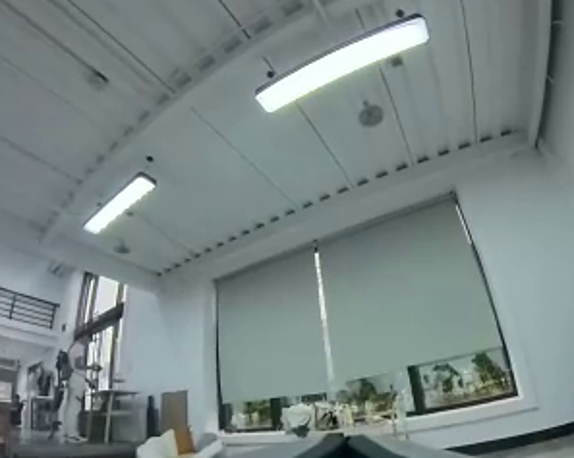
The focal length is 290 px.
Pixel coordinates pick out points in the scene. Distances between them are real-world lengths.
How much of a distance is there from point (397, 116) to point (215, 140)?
5.448 ft

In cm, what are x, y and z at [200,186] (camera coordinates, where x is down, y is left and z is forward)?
(-47.0, 93.7, 323.5)

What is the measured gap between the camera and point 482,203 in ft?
8.71

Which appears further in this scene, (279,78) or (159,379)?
(159,379)

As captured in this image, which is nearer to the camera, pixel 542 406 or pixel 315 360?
pixel 542 406

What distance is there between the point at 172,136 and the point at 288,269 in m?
2.05

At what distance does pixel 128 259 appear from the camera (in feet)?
14.30

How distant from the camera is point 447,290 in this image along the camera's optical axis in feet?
8.38

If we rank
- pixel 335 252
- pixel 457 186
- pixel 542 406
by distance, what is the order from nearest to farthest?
pixel 542 406
pixel 457 186
pixel 335 252

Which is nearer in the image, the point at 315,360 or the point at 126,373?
the point at 315,360

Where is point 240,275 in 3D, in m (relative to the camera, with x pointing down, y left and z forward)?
(0.654, 0.679, 4.224)

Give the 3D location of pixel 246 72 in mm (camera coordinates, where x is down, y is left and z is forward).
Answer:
(-1198, 330, 2222)

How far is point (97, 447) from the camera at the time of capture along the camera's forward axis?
278.1cm

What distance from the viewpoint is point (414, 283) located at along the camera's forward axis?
9.121 feet

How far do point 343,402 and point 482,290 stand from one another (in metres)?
1.85

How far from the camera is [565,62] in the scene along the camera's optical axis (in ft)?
5.31

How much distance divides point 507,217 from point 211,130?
292.5 centimetres

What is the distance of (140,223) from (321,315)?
8.308ft

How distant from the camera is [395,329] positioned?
8.764ft

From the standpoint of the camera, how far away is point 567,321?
1716 millimetres

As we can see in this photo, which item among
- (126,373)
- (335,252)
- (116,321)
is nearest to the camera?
(335,252)

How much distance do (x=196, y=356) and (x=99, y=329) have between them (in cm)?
276.8

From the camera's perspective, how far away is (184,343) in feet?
13.01
